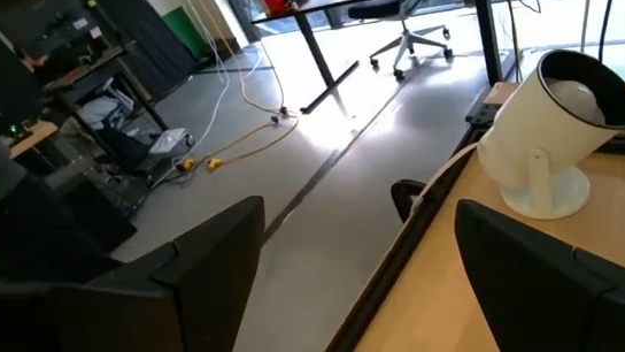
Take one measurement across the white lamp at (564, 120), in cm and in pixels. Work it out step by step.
True span ≈ 19.9 cm
Edges: (510, 207), (600, 64)
Span in pixels = √((600 - 510)² + (207 - 64)²) = 169 px
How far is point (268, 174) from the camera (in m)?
2.472
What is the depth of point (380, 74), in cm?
301.5
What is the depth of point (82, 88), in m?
2.692
